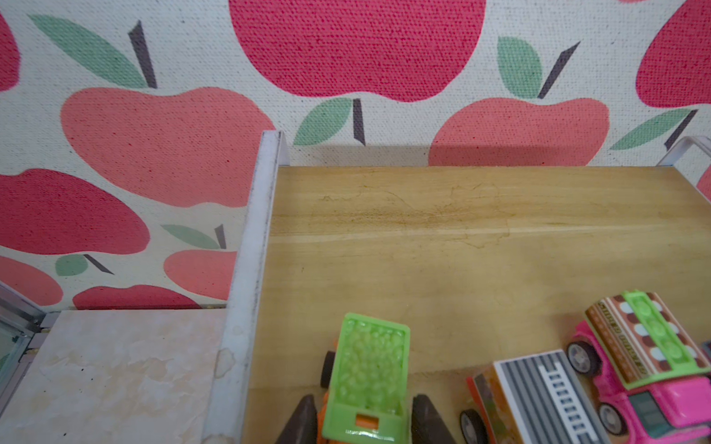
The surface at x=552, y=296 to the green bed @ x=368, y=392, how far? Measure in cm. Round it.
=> 12 cm
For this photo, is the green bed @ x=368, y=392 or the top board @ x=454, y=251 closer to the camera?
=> the green bed
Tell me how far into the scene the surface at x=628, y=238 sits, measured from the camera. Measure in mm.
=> 175 mm
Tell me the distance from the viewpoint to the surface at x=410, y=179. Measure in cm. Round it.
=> 20 cm
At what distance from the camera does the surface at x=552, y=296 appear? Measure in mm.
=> 150 mm
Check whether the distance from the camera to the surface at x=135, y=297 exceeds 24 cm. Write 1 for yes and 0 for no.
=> 1
